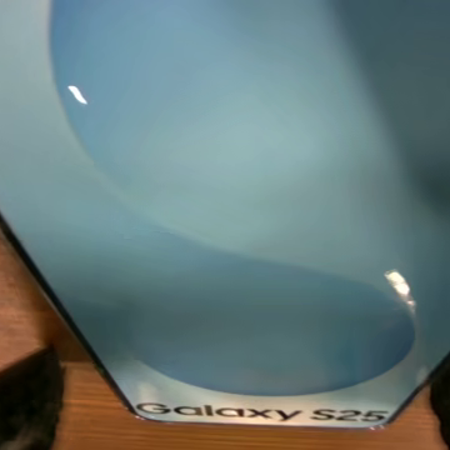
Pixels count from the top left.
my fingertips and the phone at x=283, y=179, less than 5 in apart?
yep
